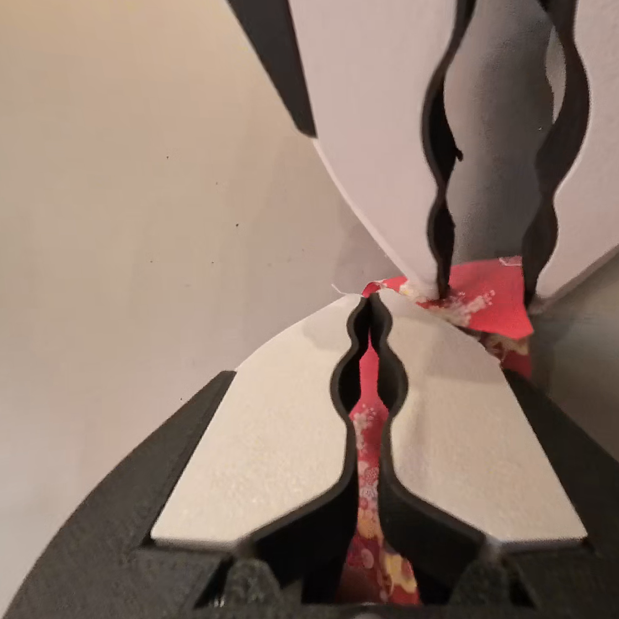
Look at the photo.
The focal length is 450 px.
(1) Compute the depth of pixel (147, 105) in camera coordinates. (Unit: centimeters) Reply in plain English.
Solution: The estimated depth of pixel (147, 105) from the camera is 20.3 cm.
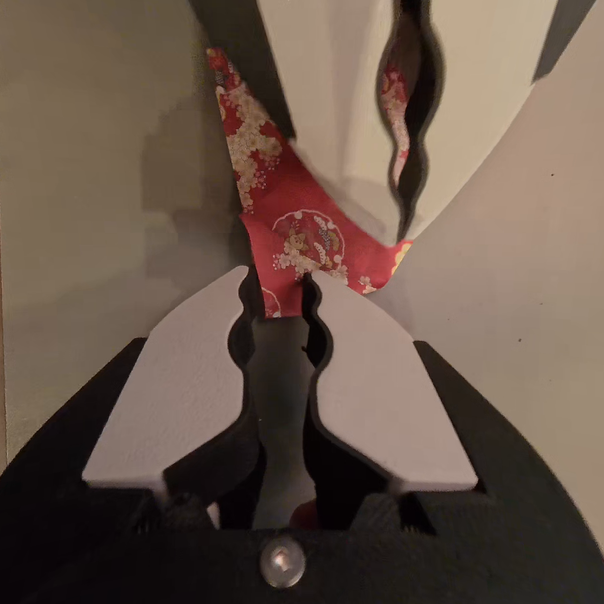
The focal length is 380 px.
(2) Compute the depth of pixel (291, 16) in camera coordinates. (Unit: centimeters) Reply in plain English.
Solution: The estimated depth of pixel (291, 16) from the camera is 7.9 cm.
